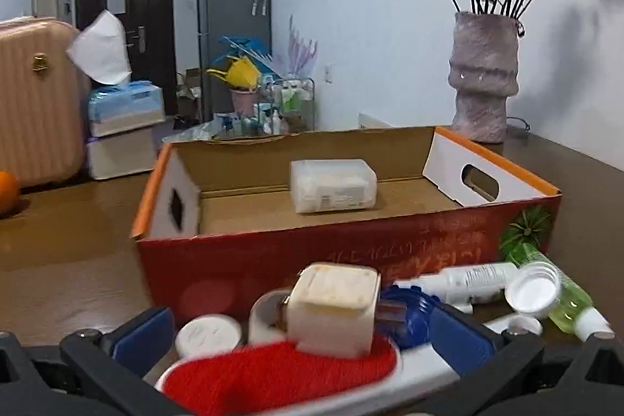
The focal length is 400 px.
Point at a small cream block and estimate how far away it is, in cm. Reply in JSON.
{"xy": [333, 300], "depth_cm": 18.6}
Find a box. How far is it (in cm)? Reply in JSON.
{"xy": [468, 210], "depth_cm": 26.1}
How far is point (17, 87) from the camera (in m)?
0.418
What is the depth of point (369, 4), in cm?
144.1
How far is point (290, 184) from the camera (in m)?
0.460
